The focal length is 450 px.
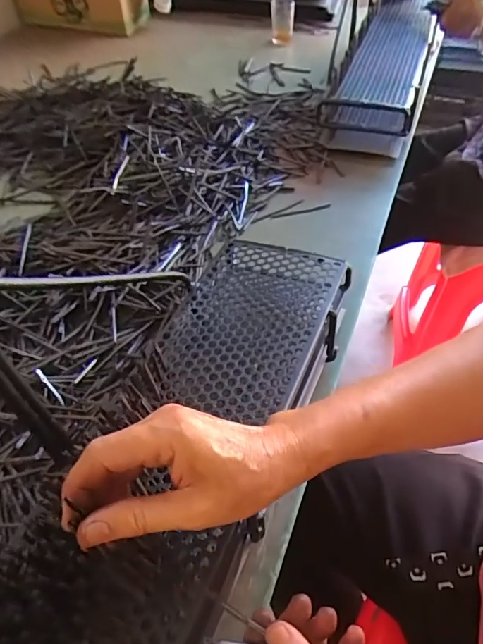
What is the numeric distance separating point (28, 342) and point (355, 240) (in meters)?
0.46

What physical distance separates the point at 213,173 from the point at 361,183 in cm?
24.1

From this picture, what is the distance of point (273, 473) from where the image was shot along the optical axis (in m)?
0.24

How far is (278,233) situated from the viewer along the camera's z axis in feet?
2.32

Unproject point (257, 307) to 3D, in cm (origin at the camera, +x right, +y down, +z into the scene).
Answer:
(1.7, -1.0, 44.9)

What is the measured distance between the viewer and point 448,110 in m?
2.21

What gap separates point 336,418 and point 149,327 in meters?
0.33

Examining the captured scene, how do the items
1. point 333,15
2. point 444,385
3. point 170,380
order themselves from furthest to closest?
point 333,15 > point 170,380 > point 444,385

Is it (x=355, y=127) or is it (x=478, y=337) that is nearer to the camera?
(x=478, y=337)

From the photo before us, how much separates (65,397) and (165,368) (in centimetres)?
13.6

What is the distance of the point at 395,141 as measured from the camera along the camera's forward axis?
82.3cm

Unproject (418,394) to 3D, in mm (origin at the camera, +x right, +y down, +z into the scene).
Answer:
(113, 48, 280)

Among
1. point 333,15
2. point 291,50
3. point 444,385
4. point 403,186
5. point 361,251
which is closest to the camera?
point 444,385

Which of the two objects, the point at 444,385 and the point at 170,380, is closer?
the point at 444,385

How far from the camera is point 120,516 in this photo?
0.22m

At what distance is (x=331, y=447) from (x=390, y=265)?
1.33 metres

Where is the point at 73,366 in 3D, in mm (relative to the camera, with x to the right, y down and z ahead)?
(-183, 53, 510)

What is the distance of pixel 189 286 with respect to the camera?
1.590ft

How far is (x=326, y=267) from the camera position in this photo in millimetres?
490

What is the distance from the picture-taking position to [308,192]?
0.77 metres

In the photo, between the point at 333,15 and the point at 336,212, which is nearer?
the point at 336,212

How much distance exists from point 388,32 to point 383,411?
3.424 ft

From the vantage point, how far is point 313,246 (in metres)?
0.68
